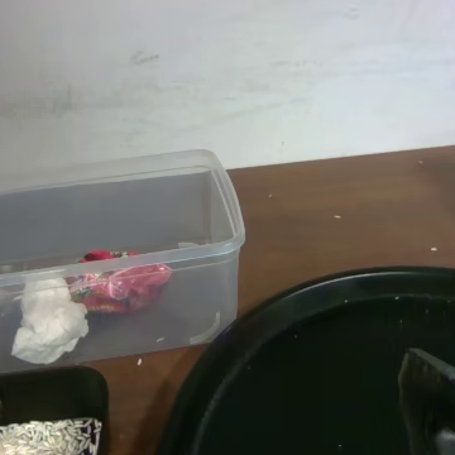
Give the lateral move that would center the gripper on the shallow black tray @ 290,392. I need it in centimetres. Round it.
6 cm right
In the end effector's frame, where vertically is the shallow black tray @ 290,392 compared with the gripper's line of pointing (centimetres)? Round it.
15 cm down
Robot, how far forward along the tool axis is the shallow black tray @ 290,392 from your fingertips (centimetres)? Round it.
13 cm
